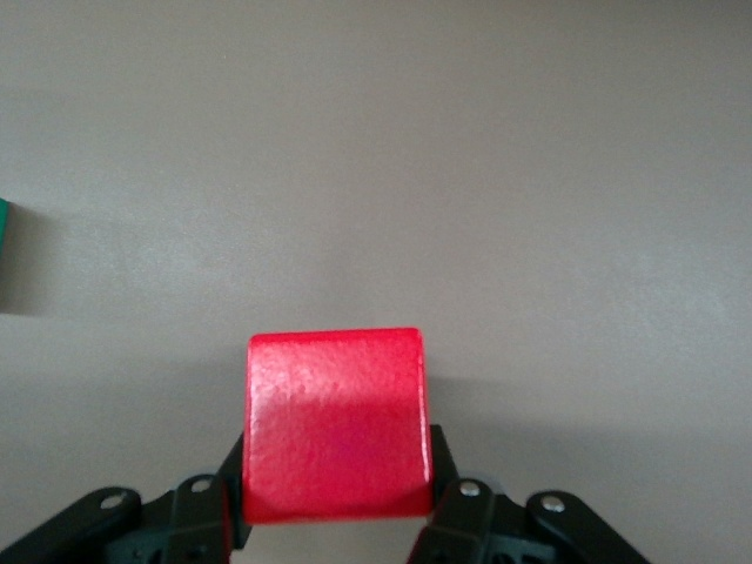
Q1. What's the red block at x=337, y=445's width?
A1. 5.1 centimetres

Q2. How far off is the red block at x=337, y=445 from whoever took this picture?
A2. 12.5 centimetres

